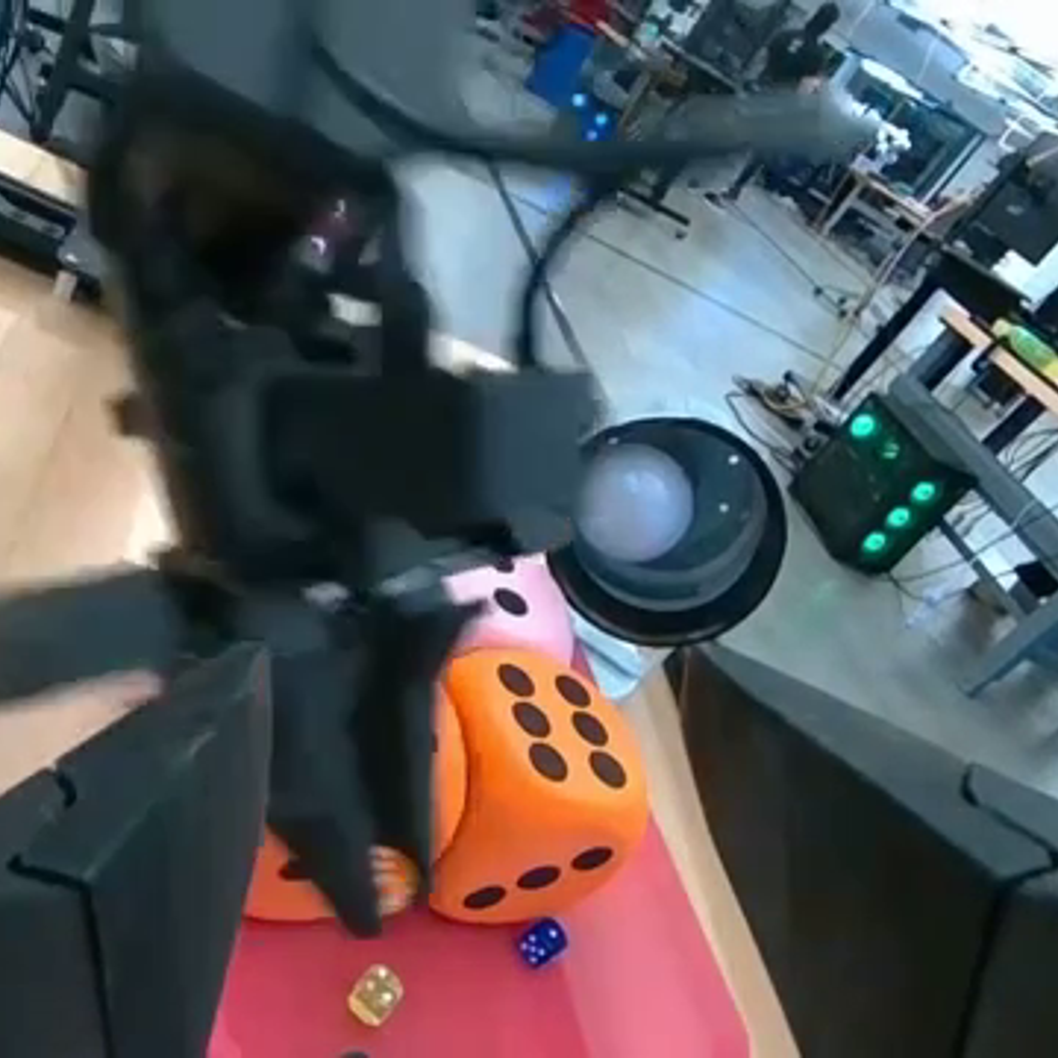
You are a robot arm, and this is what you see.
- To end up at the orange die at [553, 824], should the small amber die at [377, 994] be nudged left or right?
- right
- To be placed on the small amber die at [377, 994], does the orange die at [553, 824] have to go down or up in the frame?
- down
